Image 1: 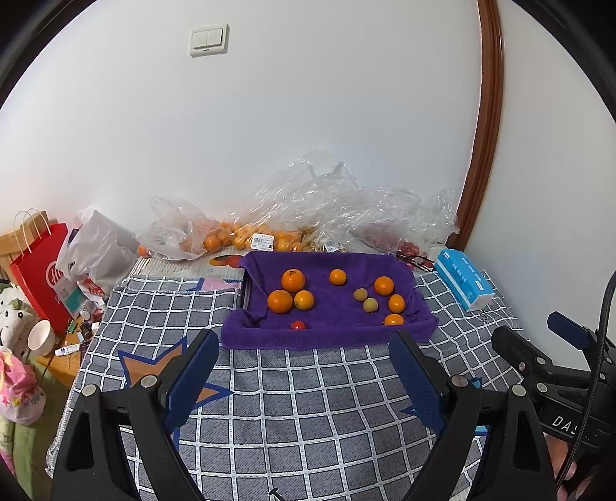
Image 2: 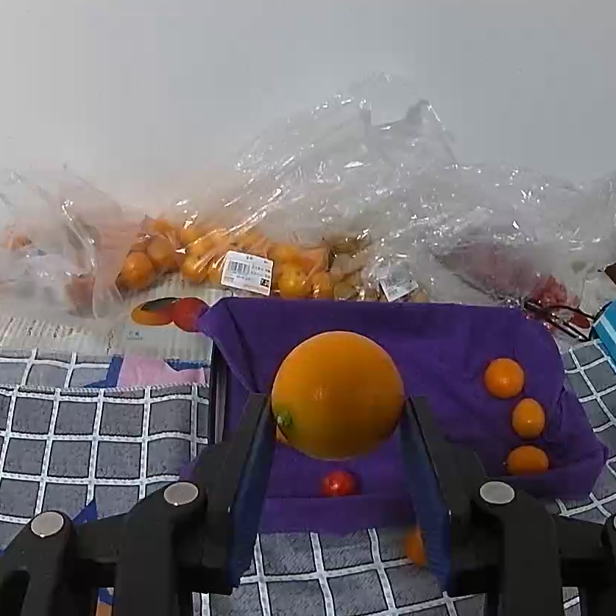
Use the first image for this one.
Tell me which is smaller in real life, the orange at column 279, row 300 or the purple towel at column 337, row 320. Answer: orange
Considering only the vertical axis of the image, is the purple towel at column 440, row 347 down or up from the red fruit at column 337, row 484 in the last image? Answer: up
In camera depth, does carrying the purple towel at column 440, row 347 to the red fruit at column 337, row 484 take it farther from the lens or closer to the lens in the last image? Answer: closer
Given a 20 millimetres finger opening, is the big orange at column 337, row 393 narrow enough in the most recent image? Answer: No
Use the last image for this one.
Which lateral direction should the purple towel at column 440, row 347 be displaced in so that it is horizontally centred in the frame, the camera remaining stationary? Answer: left
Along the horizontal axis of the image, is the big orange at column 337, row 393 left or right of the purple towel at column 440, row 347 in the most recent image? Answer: left
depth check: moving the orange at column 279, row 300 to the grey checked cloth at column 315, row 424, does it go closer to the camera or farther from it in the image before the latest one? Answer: closer
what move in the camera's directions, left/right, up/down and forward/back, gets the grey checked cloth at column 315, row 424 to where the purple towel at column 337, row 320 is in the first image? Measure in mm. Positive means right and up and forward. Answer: +42, +103, +146
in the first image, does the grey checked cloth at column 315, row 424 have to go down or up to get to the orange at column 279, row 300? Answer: up
